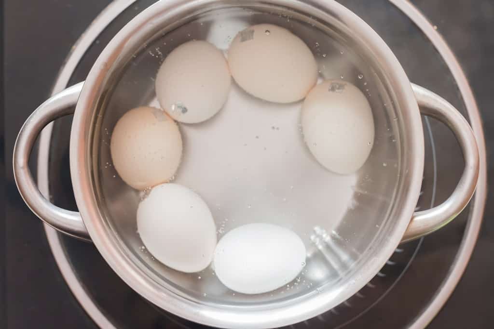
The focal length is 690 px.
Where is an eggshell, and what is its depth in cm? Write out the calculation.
Position in the image: (337, 126)
Endpoints: (328, 81), (348, 172)
Apparent size = √((348 - 328)² + (172 - 81)²) = 93 px
Actual size ≈ 5.8 cm
Distance from the camera = focal length · actual size / apparent size = 690 · 5.8 / 93 = 43.0 cm
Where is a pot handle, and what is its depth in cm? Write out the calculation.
Position in the image: (24, 173)
Endpoints: (44, 102), (49, 225)
Apparent size = √((49 - 44)² + (225 - 102)²) = 123 px
Actual size ≈ 6.4 cm
Distance from the camera = focal length · actual size / apparent size = 690 · 6.4 / 123 = 35.9 cm
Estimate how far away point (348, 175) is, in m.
0.448
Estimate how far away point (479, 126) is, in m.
0.425
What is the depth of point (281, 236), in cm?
42.6
